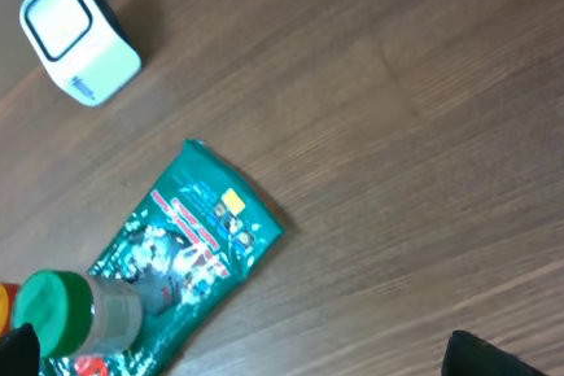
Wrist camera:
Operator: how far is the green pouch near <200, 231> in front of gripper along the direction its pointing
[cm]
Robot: 23.6 cm
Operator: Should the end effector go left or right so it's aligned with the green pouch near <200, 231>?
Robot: left
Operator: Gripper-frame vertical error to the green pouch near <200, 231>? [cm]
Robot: 10.2 cm down
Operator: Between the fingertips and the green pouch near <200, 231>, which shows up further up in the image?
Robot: the green pouch near <200, 231>
